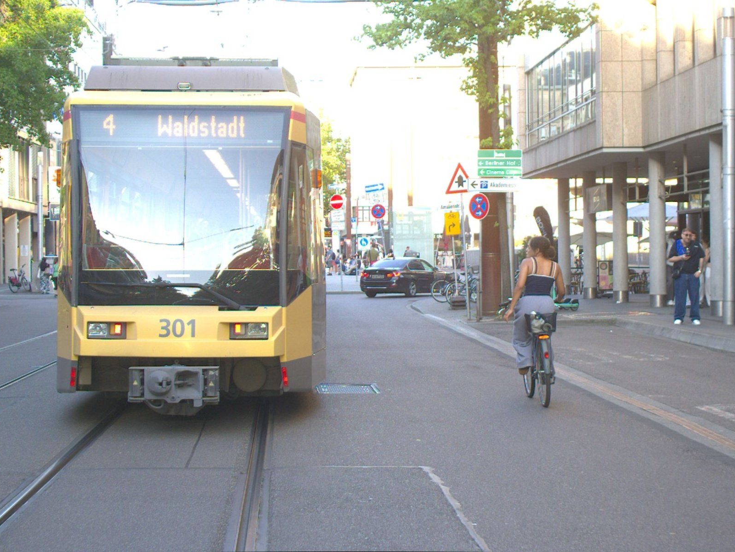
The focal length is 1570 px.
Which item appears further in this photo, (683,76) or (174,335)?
(683,76)

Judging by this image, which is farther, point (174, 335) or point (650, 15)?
point (650, 15)

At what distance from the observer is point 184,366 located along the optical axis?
44.5 feet

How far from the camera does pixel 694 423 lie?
585 inches

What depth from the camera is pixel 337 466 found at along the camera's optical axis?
37.8 ft

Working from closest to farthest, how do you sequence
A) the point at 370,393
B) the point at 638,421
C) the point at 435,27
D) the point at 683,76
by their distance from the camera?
the point at 638,421 → the point at 370,393 → the point at 435,27 → the point at 683,76

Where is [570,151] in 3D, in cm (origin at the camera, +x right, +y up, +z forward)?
(574, 350, 4453)

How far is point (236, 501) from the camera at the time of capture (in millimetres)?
9829

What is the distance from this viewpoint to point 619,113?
126 feet

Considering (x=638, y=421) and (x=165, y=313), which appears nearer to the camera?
(x=165, y=313)

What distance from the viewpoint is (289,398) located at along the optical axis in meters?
15.5

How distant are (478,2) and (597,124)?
9.00 meters

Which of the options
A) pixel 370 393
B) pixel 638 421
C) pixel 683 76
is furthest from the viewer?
pixel 683 76

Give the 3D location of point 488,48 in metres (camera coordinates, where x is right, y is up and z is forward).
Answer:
(2.78, 5.21, 36.33)

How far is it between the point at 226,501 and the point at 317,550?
1.81 m

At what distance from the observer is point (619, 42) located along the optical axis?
38234 mm

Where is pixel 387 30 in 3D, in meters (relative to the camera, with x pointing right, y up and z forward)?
(0.46, 5.75, 37.06)

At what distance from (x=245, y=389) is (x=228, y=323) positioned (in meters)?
1.72

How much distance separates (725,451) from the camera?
12947 millimetres

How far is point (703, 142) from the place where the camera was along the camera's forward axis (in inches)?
1393

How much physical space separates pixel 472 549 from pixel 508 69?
102ft

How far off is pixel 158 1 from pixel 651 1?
12.2 meters

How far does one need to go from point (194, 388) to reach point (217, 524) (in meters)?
3.88
